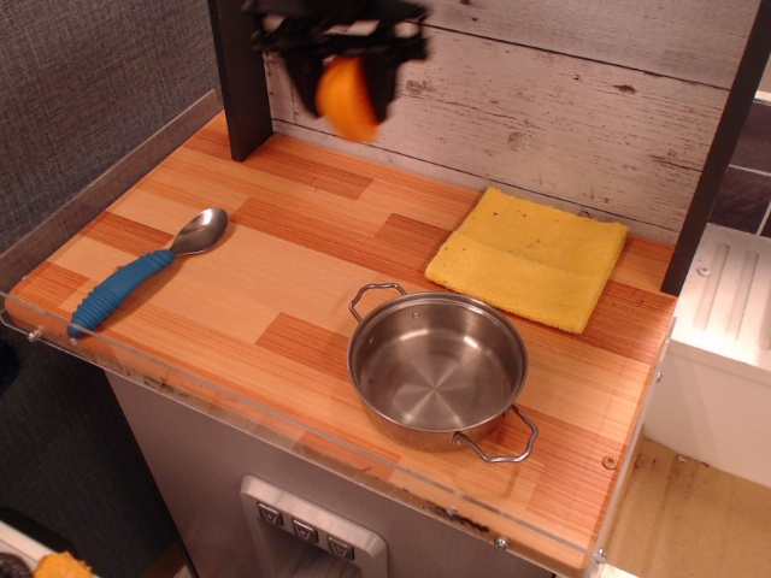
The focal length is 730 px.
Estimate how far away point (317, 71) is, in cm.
42.9
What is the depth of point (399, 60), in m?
0.409
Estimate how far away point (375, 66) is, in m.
0.397
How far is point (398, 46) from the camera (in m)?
0.394
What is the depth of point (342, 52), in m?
0.407
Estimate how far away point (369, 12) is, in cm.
38.3
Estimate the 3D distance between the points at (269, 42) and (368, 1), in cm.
6.4
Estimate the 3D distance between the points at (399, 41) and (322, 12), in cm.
4.4
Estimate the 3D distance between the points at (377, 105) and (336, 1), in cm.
6.4
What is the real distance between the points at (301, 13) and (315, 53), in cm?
2.8
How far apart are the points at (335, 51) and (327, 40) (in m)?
0.008
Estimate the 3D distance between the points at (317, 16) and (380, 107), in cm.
6.2
